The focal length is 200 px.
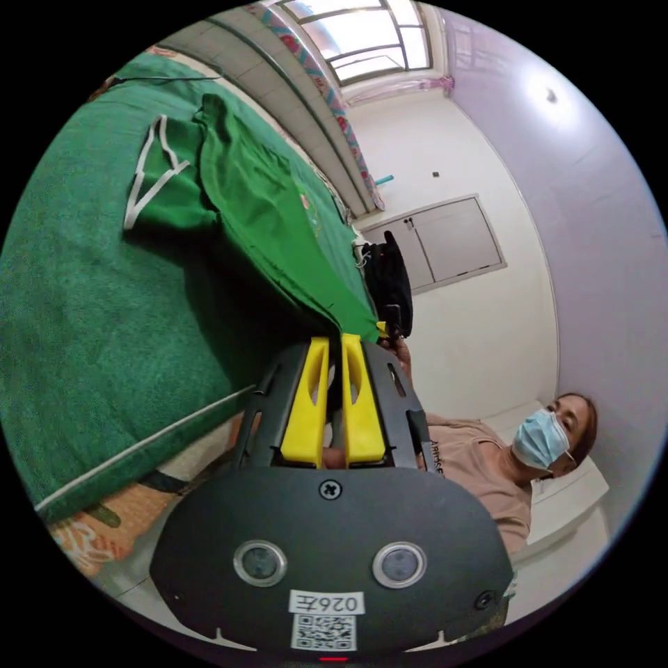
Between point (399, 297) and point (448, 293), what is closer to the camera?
point (399, 297)

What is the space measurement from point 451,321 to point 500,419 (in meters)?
2.273

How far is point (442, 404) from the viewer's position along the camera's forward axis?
312.7cm

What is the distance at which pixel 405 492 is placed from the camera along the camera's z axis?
1.78 inches

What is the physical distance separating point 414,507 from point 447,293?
333.3cm

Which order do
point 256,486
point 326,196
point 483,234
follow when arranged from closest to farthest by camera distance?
point 256,486 < point 326,196 < point 483,234

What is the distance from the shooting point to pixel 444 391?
10.096 ft

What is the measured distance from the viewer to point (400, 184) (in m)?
2.601

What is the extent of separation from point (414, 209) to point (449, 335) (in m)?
2.150

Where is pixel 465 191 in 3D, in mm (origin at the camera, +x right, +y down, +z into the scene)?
(2138, -2479, 2300)

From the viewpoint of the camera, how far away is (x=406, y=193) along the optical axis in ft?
8.619

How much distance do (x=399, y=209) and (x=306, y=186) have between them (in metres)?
2.803

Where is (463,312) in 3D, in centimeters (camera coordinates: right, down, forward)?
(201.2, -43.1, 276.0)

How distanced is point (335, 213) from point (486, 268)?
113.24 inches

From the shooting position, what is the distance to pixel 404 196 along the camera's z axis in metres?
2.647

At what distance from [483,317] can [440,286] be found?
906 mm

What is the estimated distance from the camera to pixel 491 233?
2.348 metres

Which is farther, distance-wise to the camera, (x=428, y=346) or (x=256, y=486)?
(x=428, y=346)

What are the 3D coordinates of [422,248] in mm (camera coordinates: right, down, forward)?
(1352, -1457, 2786)

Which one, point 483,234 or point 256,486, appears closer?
point 256,486

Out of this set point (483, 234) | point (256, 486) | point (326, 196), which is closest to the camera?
point (256, 486)

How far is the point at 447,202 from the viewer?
2462 mm

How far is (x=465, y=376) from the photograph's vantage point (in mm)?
2917
